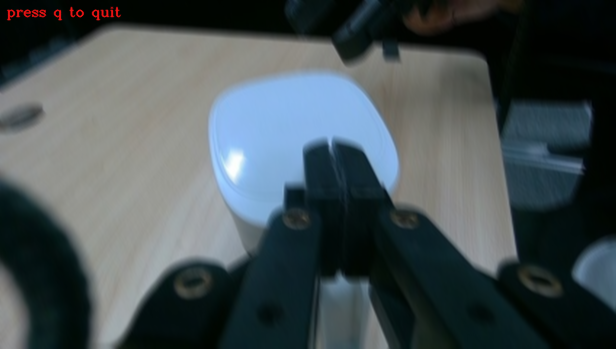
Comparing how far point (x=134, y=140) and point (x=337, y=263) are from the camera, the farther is point (x=134, y=140).
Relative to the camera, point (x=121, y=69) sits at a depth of 43.2 cm.
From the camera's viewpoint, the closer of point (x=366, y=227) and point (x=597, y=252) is point (x=366, y=227).
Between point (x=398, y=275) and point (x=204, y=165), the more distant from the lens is point (x=204, y=165).
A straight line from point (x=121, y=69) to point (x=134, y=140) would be 17.2 cm long.
